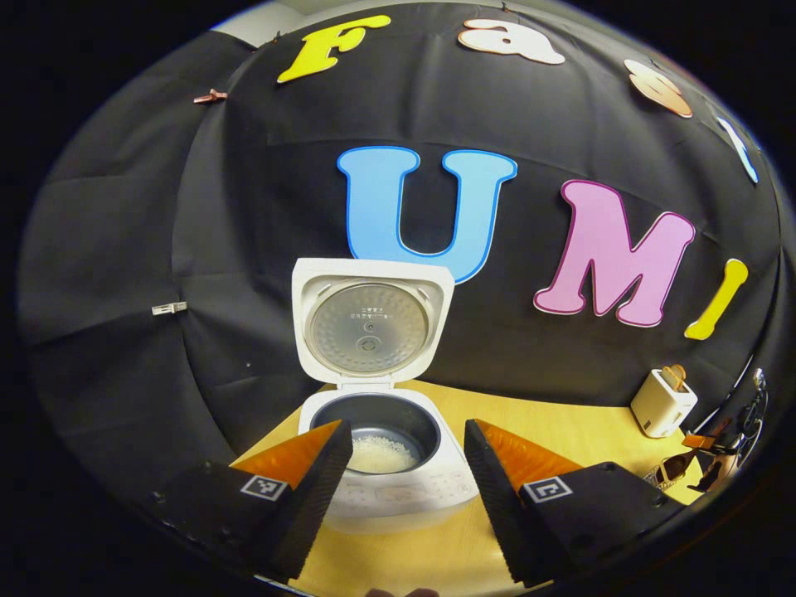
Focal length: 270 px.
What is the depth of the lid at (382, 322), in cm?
40.0
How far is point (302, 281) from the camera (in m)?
0.320
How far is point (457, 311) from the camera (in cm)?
51.8
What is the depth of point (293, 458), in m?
0.094
